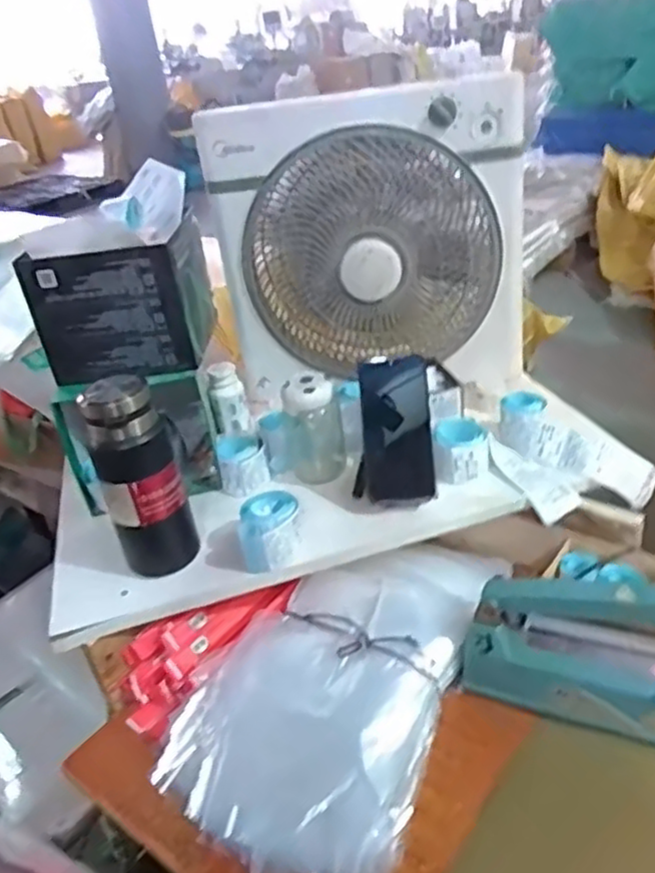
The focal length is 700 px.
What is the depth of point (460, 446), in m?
0.842
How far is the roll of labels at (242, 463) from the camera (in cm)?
89.9
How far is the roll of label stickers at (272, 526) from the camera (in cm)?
77.0
